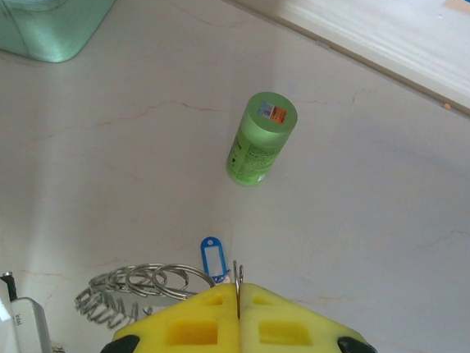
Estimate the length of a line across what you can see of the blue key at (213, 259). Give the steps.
Actual size ~ 2.3 cm
Opposite edges: (203, 262), (224, 257)
Size in pixels = sqrt((224 - 203)**2 + (262 - 257)**2) = 22 px
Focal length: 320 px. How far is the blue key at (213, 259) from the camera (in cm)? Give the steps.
Depth = focal length * actual size / size in pixels = 320 * 2.3 / 22 = 33.5 cm
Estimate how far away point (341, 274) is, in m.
0.353
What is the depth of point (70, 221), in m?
0.321
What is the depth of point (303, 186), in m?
0.395
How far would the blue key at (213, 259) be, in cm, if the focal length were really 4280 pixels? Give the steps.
Depth = focal length * actual size / size in pixels = 4280 * 2.3 / 22 = 447.5 cm
